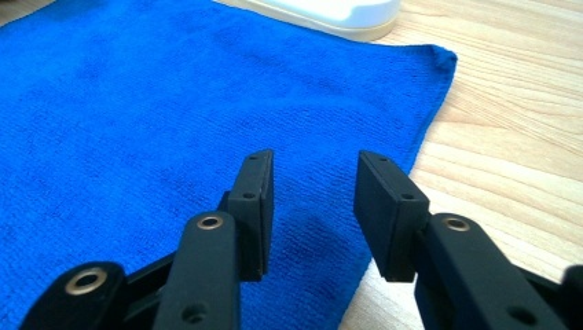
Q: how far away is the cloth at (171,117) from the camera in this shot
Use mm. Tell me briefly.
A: 171 mm, roughly.
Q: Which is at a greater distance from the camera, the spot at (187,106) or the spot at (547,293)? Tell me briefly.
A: The spot at (187,106), I'd say.
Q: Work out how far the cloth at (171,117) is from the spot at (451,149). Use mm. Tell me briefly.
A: Looks like 153 mm.
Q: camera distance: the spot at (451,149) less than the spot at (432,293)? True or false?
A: false
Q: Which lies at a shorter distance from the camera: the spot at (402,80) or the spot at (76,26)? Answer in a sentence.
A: That's the spot at (402,80).
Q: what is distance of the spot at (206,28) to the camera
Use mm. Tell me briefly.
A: Depth: 216 mm.
